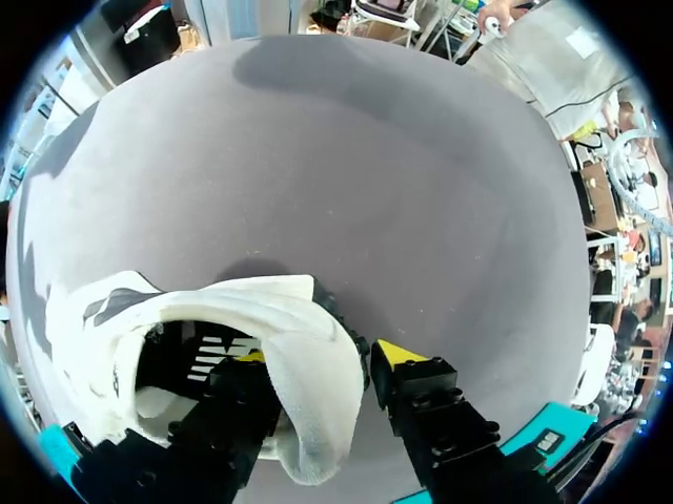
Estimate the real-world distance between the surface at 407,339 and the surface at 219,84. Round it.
Roughly 0.31m.
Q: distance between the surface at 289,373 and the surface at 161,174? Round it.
I'd say 0.20m.
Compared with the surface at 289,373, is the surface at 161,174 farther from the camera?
Yep
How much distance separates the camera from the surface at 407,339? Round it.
It's about 0.17m away.
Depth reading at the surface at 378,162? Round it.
Somewhere near 0.18m.
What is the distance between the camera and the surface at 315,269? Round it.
I'd estimate 0.16m.
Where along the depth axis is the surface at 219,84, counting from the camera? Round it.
Depth: 0.16m.
